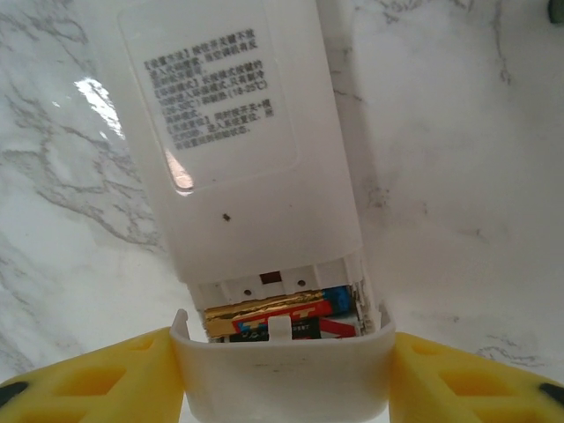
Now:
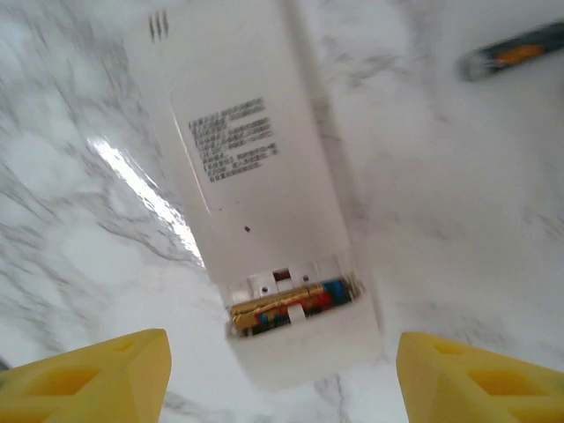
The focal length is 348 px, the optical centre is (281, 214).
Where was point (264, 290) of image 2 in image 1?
[247, 293]
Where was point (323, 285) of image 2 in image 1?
[323, 290]
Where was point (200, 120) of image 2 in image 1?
[162, 59]
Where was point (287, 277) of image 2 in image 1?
[278, 280]
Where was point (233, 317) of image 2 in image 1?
[206, 321]
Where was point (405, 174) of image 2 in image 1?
[444, 152]
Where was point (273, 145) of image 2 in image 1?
[267, 103]
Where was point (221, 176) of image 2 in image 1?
[192, 143]
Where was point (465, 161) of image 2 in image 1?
[528, 141]
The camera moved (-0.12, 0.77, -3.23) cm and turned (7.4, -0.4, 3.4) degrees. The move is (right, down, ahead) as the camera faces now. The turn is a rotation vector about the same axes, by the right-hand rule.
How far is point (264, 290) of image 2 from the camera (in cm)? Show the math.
In image 1: (247, 293)
Lens distortion: small
Corrected for the turn = (247, 293) rotated by (-7.4, 0.4, -3.4) degrees = (254, 344)
Parallax in y = 344 − 290 = 54 px
Pixels from centre = 344 − 214 = 130 px
Depth = (focal length × move down − pixels from centre × move ahead) / parallax = (348 × 0.77 − 130 × (-3.23)) / 54 = (267.96 − (-419.9)) / 54 = 687.86 / 54 = 12.7 cm
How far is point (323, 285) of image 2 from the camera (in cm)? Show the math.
In image 1: (323, 290)
Lens distortion: small
Corrected for the turn = (323, 290) rotated by (-7.4, 0.4, -3.4) degrees = (333, 336)
Parallax in y = 336 − 285 = 51 px
Pixels from centre = 336 − 214 = 122 px
Depth = (focal length × move down − pixels from centre × move ahead) / parallax = (348 × 0.77 − 122 × (-3.23)) / 51 = (267.96 − (-394.06)) / 51 = 662.02 / 51 = 13.0 cm
